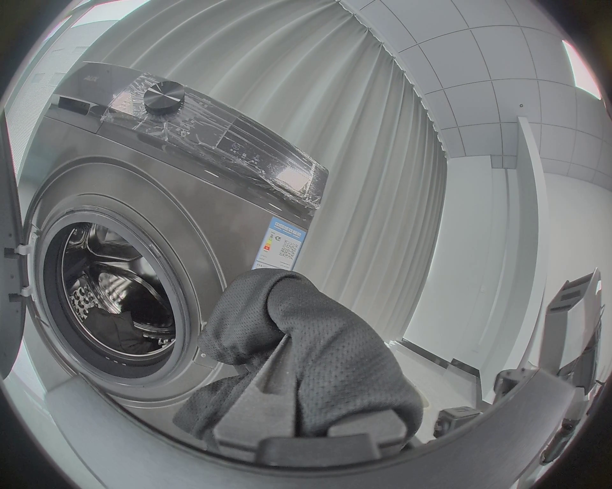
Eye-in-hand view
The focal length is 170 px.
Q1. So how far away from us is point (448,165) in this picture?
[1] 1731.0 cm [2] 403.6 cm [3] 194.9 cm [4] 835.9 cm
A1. 3

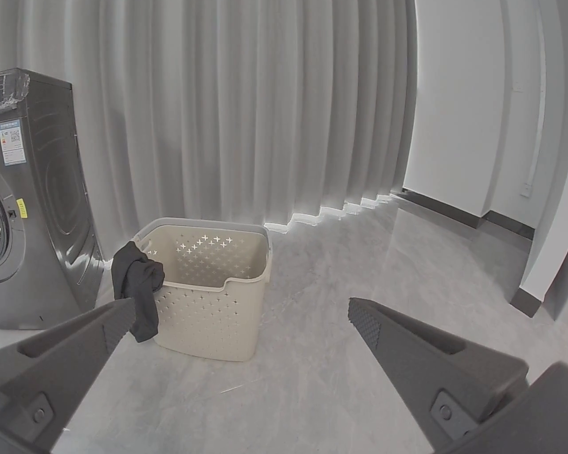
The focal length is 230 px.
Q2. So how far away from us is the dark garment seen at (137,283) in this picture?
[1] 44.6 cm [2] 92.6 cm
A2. 1

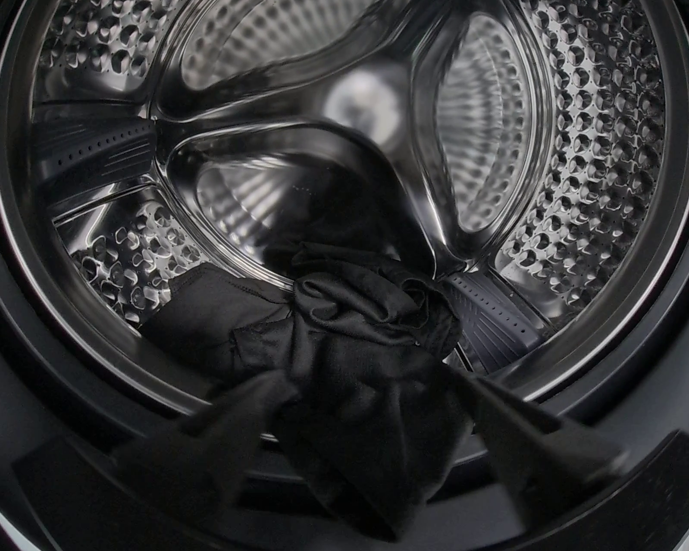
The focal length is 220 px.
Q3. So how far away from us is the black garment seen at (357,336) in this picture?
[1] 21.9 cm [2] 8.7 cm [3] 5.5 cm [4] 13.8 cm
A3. 4

